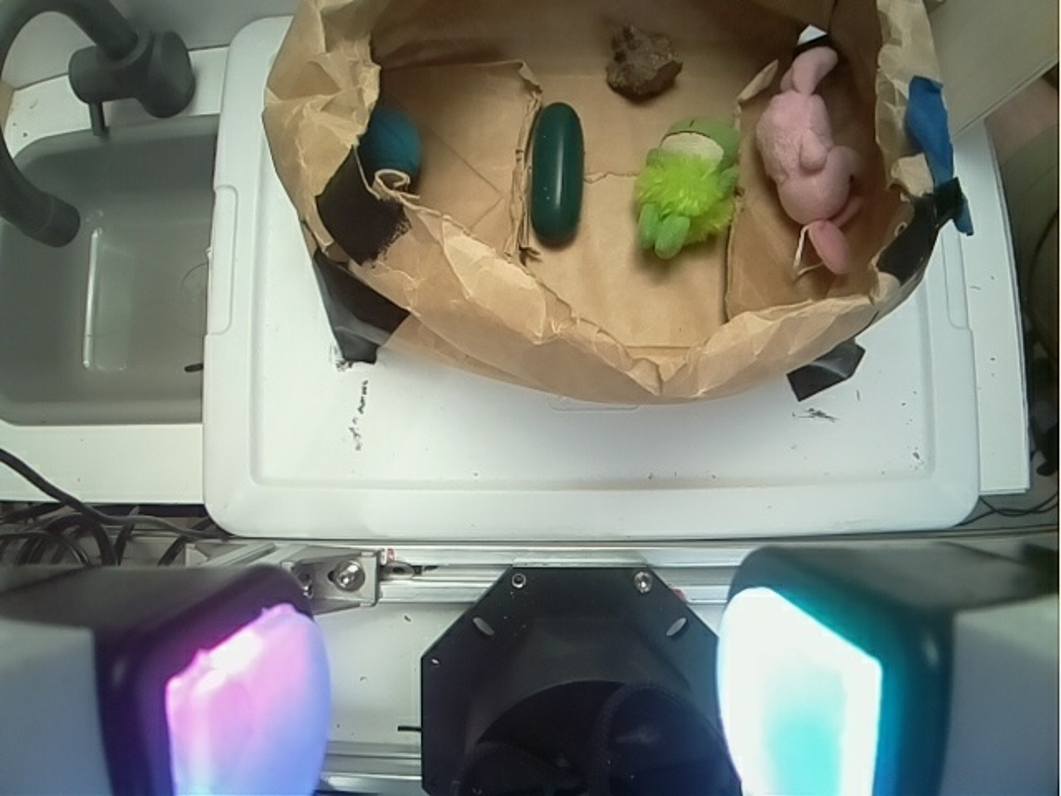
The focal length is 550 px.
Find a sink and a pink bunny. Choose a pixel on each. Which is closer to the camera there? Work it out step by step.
Sink: at (118, 281), depth ≈ 36.4 cm
Pink bunny: at (808, 151), depth ≈ 24.5 cm
Comparison: 24.5 < 36.4
Answer: pink bunny
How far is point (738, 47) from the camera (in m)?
0.288
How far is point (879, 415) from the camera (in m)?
0.277
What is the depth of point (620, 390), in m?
0.162
